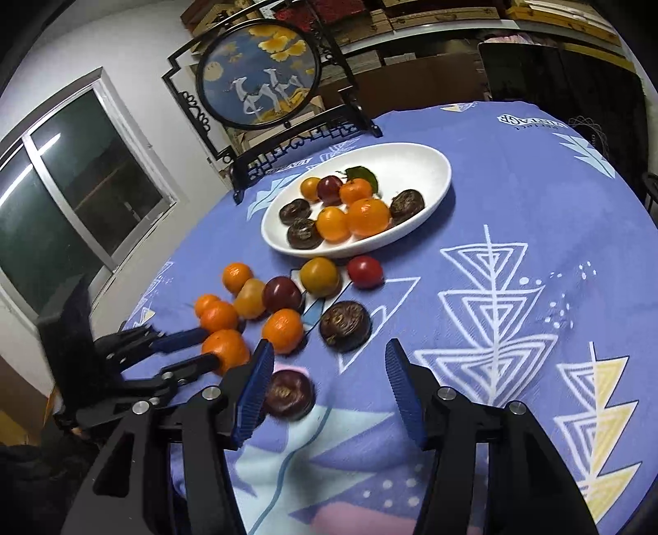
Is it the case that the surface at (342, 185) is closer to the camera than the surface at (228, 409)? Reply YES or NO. NO
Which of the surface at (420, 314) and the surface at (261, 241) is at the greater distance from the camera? surface at (261, 241)
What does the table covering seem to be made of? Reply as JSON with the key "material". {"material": "fabric"}
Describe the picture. Black robot grippers reach over a table with a patterned blue-purple cloth, where small orange, red and dark brown fruits lie beside and on a white plate, near a dark-framed round decorative panel.
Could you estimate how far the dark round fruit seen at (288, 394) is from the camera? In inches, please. 6.6
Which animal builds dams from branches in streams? The beaver
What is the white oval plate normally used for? Holding or serving food
